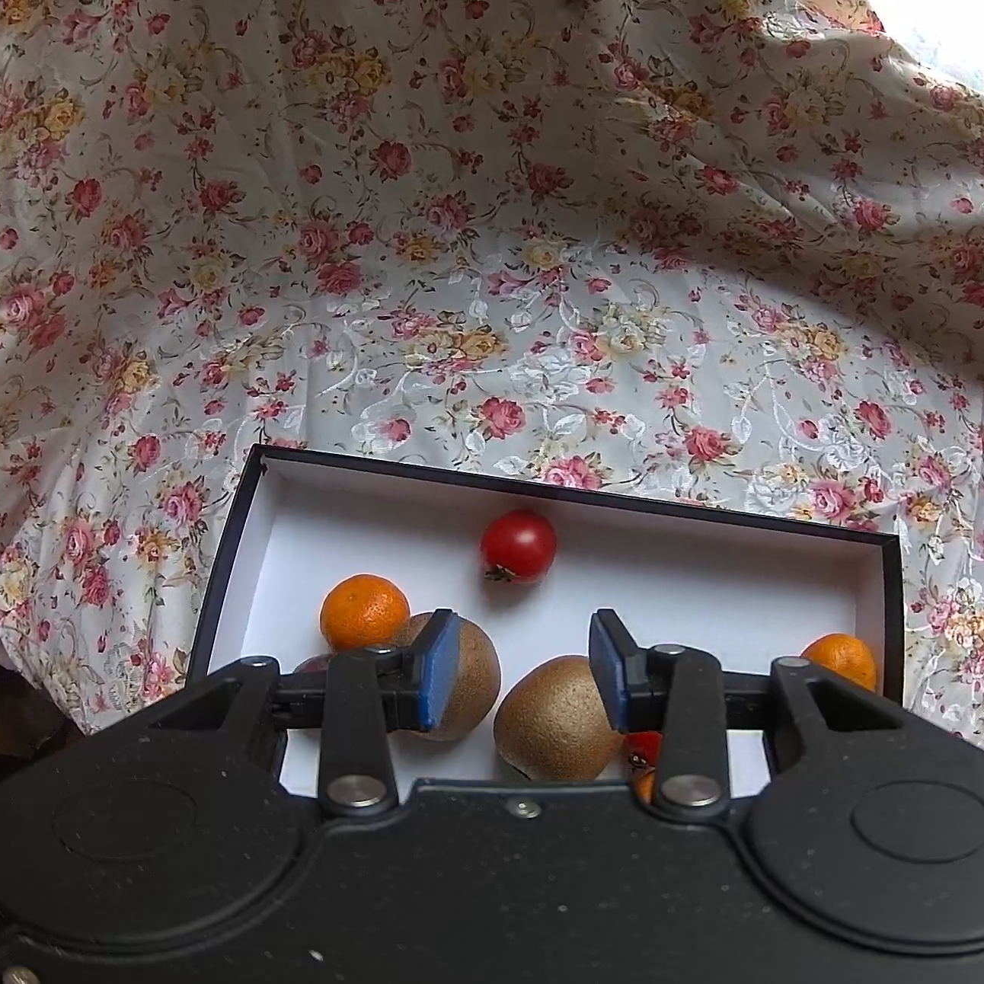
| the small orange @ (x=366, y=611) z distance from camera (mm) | 226 |
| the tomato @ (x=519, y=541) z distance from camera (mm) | 243 |
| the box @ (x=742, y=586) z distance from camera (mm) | 261 |
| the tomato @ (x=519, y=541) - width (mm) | 33 |
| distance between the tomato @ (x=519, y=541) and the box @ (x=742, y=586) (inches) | 4.5 |
